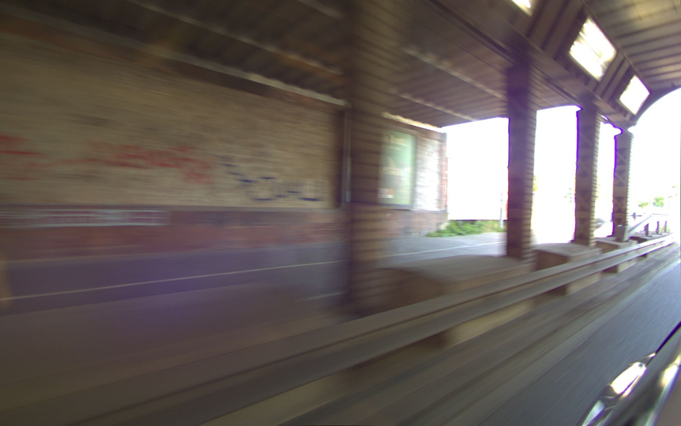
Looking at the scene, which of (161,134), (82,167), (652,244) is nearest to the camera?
(82,167)

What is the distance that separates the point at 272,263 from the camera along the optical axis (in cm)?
705

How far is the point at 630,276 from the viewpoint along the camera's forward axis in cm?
723

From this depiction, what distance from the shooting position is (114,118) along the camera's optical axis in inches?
282

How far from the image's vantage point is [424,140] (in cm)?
1397

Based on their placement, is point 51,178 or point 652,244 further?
point 652,244

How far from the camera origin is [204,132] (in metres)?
8.36

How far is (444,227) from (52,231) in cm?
1258

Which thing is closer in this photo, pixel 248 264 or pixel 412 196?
pixel 248 264

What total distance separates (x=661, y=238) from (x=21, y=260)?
53.0 ft

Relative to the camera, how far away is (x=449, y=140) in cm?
1502

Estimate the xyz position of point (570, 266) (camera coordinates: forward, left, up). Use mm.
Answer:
(5319, -3537, -840)

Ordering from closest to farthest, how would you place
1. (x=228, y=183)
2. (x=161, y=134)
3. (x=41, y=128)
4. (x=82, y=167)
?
(x=41, y=128) → (x=82, y=167) → (x=161, y=134) → (x=228, y=183)

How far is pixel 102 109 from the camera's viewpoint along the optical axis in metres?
7.03

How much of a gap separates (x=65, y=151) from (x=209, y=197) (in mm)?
2875

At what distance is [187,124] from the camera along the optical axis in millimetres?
8118

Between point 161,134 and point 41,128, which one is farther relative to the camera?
point 161,134

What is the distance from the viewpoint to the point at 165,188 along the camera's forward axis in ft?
25.7

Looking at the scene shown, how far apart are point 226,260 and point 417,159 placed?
8.58m

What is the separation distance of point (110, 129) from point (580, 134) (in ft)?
32.7

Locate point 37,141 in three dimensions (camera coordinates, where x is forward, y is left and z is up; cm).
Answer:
(641, 543, 118)

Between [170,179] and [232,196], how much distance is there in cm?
150

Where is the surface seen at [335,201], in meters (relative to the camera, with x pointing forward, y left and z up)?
(11.02, 0.03, 0.22)
